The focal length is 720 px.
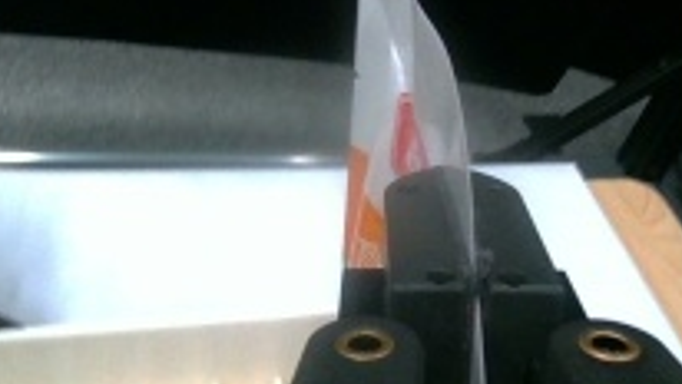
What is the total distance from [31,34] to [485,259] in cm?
138.7

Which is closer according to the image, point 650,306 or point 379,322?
point 379,322

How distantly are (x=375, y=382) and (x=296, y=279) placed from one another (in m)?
0.323

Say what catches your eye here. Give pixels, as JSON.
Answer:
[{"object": "thin packet", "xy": [395, 84]}]

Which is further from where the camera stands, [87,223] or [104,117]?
[104,117]

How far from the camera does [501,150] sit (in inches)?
55.89

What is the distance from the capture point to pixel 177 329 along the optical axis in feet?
0.813

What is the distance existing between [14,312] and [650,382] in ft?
1.102

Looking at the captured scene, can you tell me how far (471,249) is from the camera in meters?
0.087

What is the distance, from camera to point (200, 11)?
1.307m

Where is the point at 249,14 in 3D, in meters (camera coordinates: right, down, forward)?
(-0.163, -0.322, 1.318)

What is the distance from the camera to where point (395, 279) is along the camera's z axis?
8.1 centimetres

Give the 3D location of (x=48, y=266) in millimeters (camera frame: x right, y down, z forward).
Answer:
(-146, 37, 365)

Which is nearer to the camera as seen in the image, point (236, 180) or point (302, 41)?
point (236, 180)

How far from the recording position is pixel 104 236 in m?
0.384

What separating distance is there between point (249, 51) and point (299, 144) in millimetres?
214

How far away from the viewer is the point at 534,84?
4.854ft

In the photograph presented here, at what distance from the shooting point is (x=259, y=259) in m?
0.392
